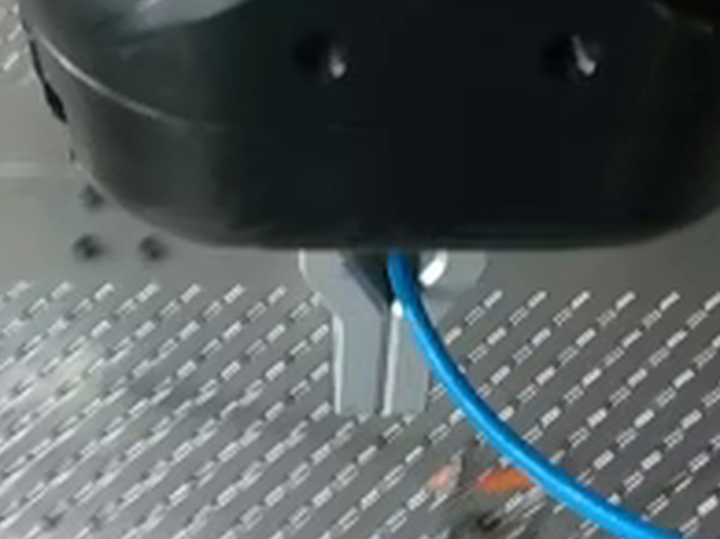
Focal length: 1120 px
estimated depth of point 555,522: 18.3 inches
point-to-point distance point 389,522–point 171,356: 4.8 inches
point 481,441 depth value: 19.0 inches
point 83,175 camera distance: 21.6 inches
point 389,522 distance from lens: 18.2 inches
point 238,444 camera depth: 18.8 inches
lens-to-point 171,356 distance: 19.6 inches
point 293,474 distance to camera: 18.6 inches
